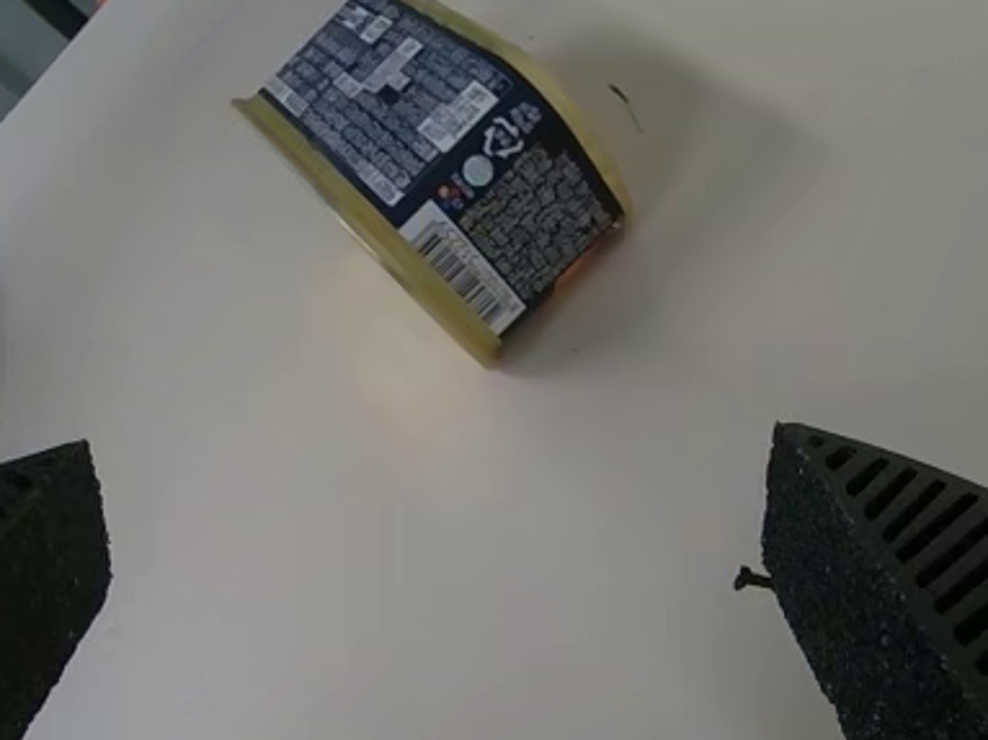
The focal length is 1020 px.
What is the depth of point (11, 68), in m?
2.801
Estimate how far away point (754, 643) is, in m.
0.178
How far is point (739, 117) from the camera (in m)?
0.233
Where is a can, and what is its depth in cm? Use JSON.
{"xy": [442, 155], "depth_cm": 20.5}
